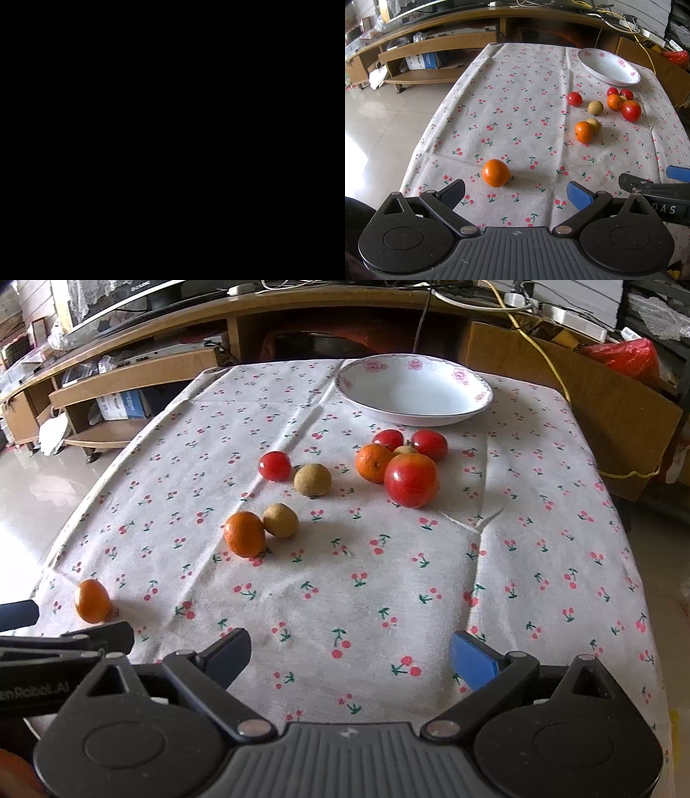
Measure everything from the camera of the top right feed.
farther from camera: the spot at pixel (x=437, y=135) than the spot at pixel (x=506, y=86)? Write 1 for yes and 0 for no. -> 0
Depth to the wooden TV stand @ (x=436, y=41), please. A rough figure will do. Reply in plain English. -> I'd estimate 18 inches.
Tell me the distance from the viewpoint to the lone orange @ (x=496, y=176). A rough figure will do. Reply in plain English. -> It's 7 inches away.
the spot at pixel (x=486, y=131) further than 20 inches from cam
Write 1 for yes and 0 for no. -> 0
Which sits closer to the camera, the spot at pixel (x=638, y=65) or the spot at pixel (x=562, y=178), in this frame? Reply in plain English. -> The spot at pixel (x=562, y=178) is closest.
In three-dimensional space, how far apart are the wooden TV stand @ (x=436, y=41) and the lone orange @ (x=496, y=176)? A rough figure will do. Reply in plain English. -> Somewhere around 23 inches.
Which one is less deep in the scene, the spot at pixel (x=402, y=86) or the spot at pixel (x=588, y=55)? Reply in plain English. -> Going with the spot at pixel (x=588, y=55).
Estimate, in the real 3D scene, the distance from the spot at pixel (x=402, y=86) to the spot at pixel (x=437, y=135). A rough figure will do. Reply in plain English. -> roughly 35 inches
